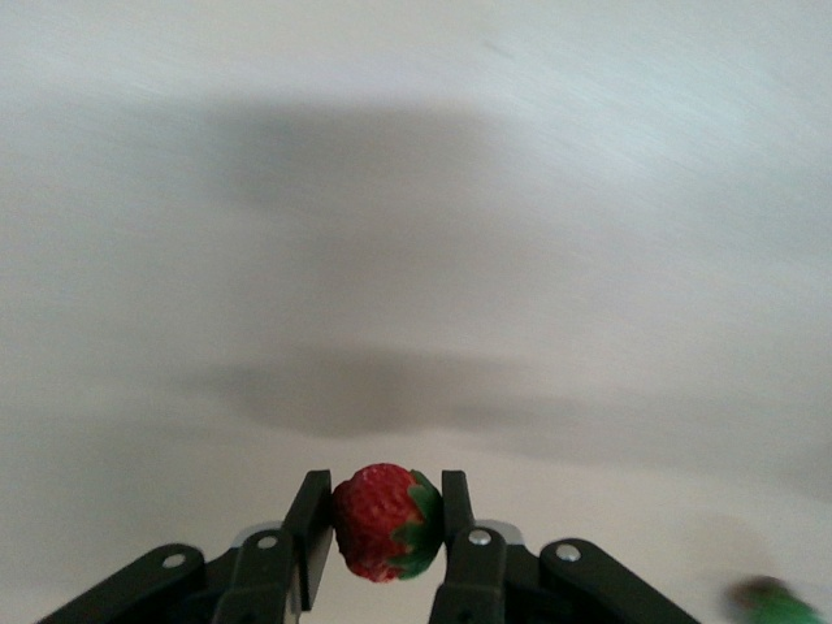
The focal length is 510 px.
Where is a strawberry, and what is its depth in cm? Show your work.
Position in the image: (378, 524)
Edge pixels: (388, 463), (388, 581)
Size in the image = 581 − 463 = 118 px
True size ≈ 3.0 cm
Depth = focal length × true size ÷ size in the image = 510 × 3.0 ÷ 118 = 13.0 cm
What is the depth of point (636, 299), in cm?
19.1
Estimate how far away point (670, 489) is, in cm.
21.9
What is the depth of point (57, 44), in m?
0.18
